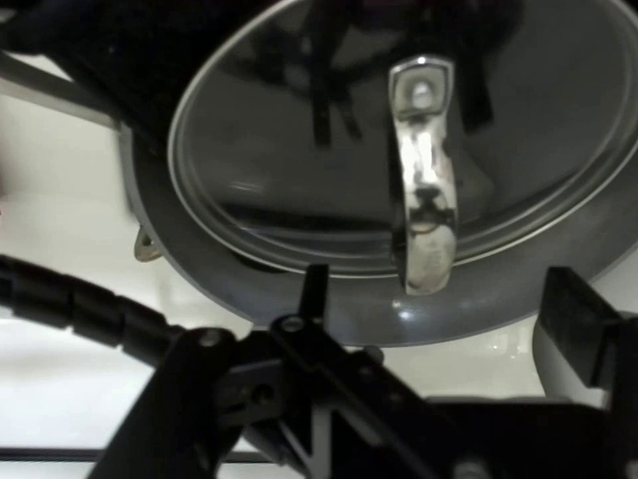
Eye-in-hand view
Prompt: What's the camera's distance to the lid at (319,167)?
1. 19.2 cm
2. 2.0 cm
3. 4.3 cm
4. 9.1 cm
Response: 1. 19.2 cm

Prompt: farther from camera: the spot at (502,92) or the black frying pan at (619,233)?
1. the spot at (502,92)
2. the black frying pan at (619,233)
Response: 2. the black frying pan at (619,233)

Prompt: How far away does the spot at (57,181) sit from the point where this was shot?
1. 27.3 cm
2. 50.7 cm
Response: 1. 27.3 cm

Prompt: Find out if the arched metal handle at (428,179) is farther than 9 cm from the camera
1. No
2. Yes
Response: 2. Yes

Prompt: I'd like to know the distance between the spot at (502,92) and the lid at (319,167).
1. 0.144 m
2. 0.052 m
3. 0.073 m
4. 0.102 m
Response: 3. 0.073 m

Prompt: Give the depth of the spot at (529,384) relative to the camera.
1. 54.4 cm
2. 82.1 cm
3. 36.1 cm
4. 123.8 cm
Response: 3. 36.1 cm

